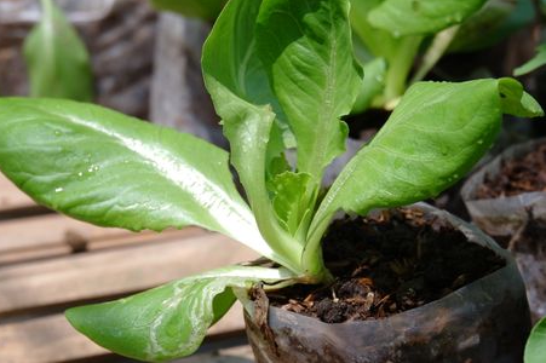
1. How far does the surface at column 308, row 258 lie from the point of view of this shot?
67.0 cm
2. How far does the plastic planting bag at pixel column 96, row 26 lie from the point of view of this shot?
103.4 cm
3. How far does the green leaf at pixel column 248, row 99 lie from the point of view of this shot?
70.6 cm
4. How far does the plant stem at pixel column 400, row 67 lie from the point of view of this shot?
84.4 cm
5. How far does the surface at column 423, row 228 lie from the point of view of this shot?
69.7 cm
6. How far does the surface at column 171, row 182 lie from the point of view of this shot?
71.5 cm
